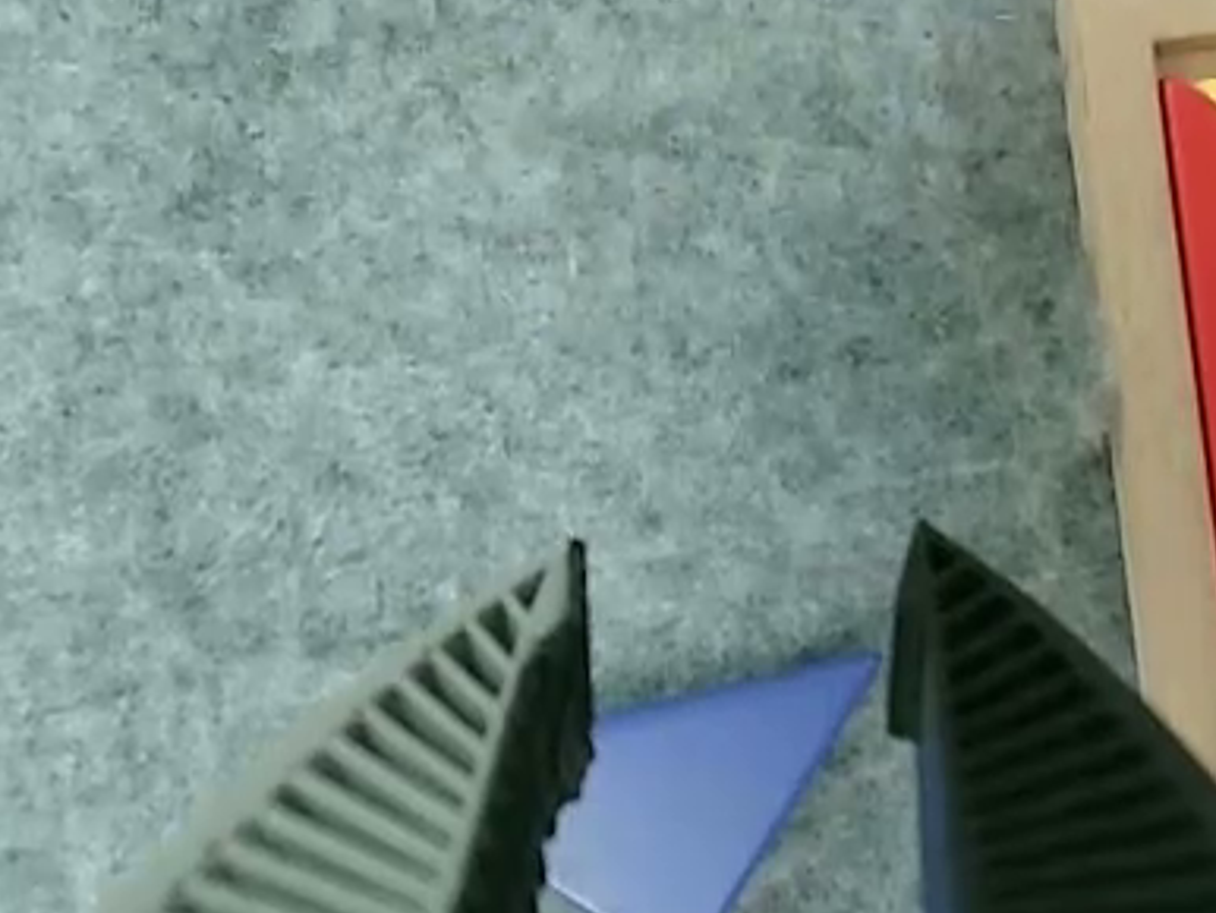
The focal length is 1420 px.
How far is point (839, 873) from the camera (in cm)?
18.6
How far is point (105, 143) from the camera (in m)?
0.19
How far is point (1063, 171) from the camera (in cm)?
18.0
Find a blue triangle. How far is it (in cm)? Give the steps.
Pixel: (697, 798)
Edge pixels: (612, 709), (785, 818)
Span in pixels = sqrt((785 - 612)^2 + (818 - 709)^2) = 204 px
Real span: about 2.5 cm
Depth = focal length * real span / span in pixels = 1420 * 2.5 / 204 = 17.4 cm
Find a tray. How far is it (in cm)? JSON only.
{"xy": [1123, 354], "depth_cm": 18.1}
